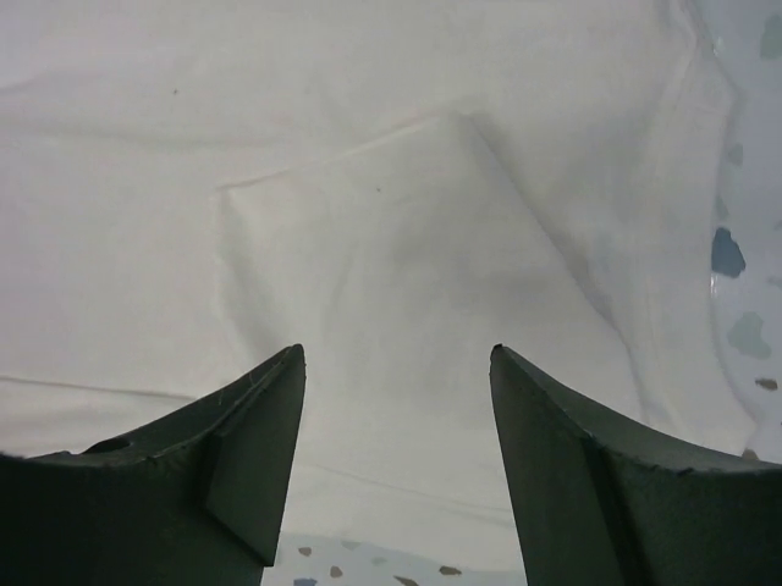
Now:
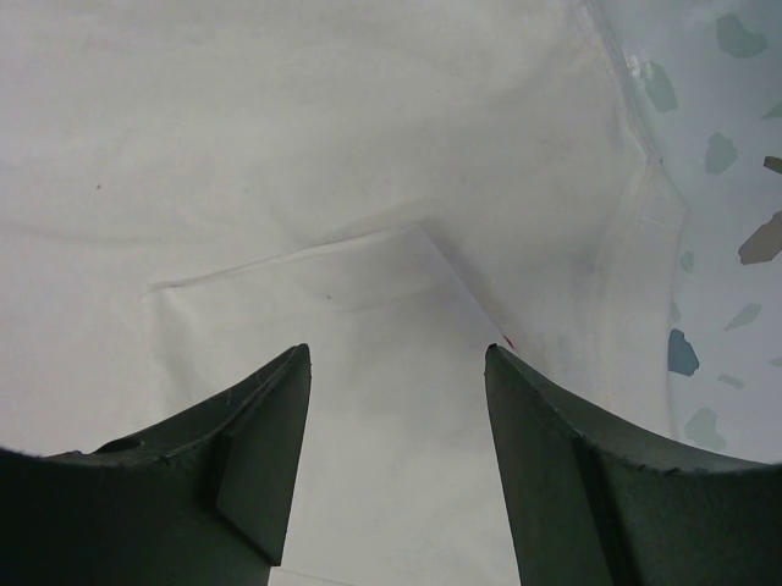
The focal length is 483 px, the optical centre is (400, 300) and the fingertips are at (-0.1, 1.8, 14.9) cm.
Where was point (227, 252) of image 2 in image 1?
[286, 151]
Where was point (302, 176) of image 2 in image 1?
[357, 75]
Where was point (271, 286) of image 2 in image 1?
[325, 183]
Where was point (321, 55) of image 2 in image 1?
out of view
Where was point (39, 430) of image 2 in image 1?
[116, 326]
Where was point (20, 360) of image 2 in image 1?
[102, 259]
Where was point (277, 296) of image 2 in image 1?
[330, 192]
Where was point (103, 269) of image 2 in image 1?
[175, 170]
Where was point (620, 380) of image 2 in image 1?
[661, 282]
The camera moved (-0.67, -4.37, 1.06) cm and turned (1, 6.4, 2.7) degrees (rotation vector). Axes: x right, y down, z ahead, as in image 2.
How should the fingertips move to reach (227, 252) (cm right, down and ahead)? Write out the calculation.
In image 1: (286, 151)
Lens distortion: small
With the camera's turn undone = (286, 151) rotated by (-1, -6.4, -2.7) degrees = (221, 162)
Parallax in y = 162 - 252 = -90 px
Pixels from centre = 162 - 300 = -138 px
Depth = (focal length × move down - pixels from centre × move ahead) / parallax = (483 × (-4.37) - (-138) × 1.06) / (-90) = (-2110.71 - (-146.28)) / (-90) = -1964.43 / (-90) = 21.8 cm
Right of the camera = (x - centre x) × depth / focal length = (227 - 400) × 21.8 / 483 = -7.8 cm
Down from the camera = (y - centre y) × depth / focal length = (252 - 300) × 21.8 / 483 = -2.2 cm
Offset = (right, down, depth) - fingertips = (-7.8, -2.2, 21.8) - (-0.1, 1.8, 14.9) = (-7.7, -4.0, 6.9) cm
Between the fingers? no
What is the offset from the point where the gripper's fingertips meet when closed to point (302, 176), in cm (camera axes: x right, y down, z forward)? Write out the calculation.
In image 1: (357, 75)
Lens distortion: small
With the camera's turn undone = (357, 75) rotated by (-1, -6.4, -2.7) degrees = (292, 85)
Parallax in y = 85 - 176 = -91 px
Pixels from centre = 85 - 300 = -215 px
Depth = (focal length × move down - pixels from centre × move ahead) / parallax = (483 × (-4.37) - (-215) × 1.06) / (-91) = (-2110.71 - (-227.9)) / (-91) = -1882.81 / (-91) = 20.7 cm
Right of the camera = (x - centre x) × depth / focal length = (302 - 400) × 20.7 / 483 = -4.2 cm
Down from the camera = (y - centre y) × depth / focal length = (176 - 300) × 20.7 / 483 = -5.3 cm
Offset = (right, down, depth) - fingertips = (-4.2, -5.3, 20.7) - (-0.1, 1.8, 14.9) = (-4.1, -7.1, 5.8) cm
Between the fingers? no
